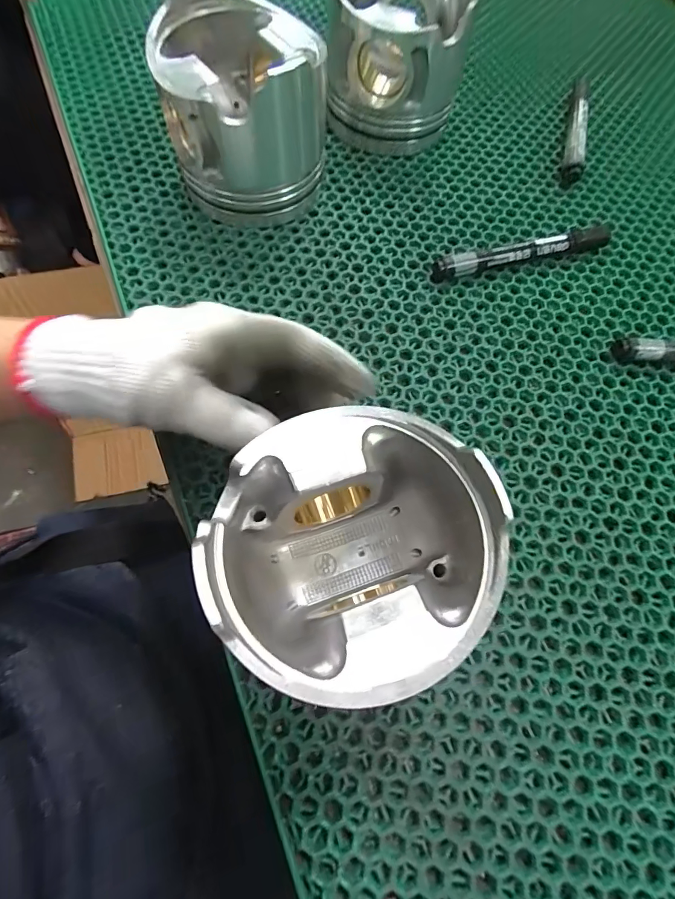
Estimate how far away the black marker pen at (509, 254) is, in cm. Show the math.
Opposite edges: (430, 272), (610, 234)
Physical size parallel to the image plane ≈ 14.0 cm
Size in the image = √((610 - 430)² + (272 - 234)²) = 184 px
Focal length ≈ 430 px
Depth = focal length · physical size / size in the image = 430 · 14.0 / 184 = 32.7 cm
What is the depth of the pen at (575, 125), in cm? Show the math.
Opposite edges: (584, 77), (568, 186)
Physical size parallel to the image plane ≈ 10.0 cm
Size in the image = √((584 - 568)² + (186 - 77)²) = 110 px
Depth = focal length · physical size / size in the image = 430 · 10.0 / 110 = 39.1 cm
